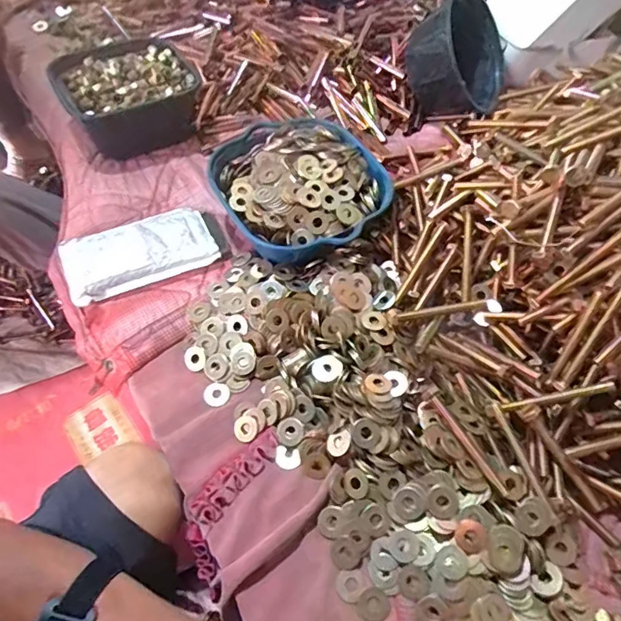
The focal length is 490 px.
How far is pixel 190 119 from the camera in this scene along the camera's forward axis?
68.1 centimetres

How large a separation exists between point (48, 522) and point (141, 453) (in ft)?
0.287

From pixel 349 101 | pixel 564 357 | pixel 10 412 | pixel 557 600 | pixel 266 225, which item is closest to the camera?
pixel 557 600

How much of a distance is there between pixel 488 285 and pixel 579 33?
0.471 m

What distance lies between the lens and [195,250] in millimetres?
558

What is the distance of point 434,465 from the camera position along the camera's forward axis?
428mm

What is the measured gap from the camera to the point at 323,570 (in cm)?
40.9

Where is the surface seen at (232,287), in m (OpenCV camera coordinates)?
(-0.085, -0.026, 0.537)

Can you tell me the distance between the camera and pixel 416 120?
70.8 cm

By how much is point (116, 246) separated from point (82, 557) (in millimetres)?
318

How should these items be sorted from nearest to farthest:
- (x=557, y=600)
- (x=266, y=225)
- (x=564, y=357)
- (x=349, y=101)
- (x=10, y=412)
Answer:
(x=557, y=600) < (x=564, y=357) < (x=266, y=225) < (x=349, y=101) < (x=10, y=412)

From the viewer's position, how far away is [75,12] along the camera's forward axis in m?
0.807

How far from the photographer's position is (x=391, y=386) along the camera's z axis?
465 millimetres

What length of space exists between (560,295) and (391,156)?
0.313 meters

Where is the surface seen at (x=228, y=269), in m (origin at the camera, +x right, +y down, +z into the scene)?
(-0.094, -0.047, 0.565)

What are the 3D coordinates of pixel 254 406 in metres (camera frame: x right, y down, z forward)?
(-0.055, 0.094, 0.482)

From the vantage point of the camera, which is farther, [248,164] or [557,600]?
[248,164]

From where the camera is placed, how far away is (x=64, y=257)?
549mm

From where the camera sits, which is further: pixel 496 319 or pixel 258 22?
pixel 258 22

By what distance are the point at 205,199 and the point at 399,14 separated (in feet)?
1.449

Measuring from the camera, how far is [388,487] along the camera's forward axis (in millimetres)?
420

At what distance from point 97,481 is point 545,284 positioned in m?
0.443

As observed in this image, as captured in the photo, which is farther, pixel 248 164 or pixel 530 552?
pixel 248 164
